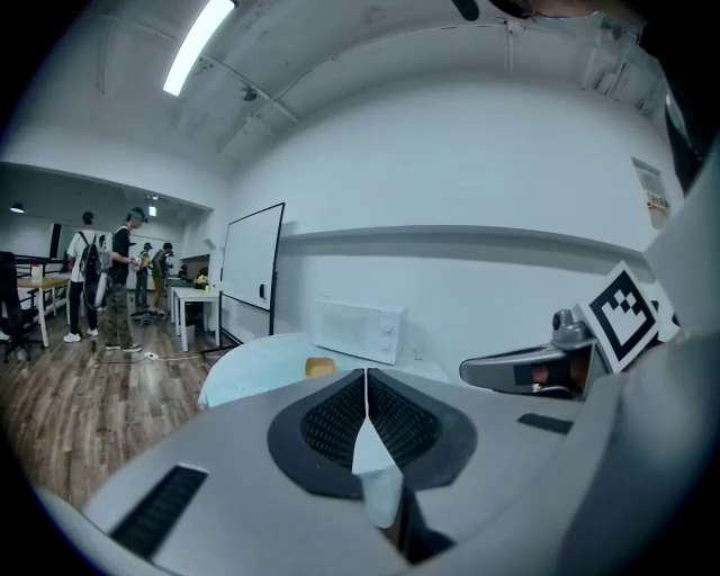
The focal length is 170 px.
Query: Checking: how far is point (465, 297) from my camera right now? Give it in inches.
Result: Depth: 36.0 in.
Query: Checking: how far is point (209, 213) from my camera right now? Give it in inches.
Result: Depth: 88.8 in.
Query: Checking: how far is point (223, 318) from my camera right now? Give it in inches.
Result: Depth: 91.3 in.
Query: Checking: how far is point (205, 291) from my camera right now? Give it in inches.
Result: Depth: 81.7 in.
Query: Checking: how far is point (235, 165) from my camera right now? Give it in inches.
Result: Depth: 88.9 in.
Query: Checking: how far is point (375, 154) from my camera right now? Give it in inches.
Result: Depth: 41.6 in.
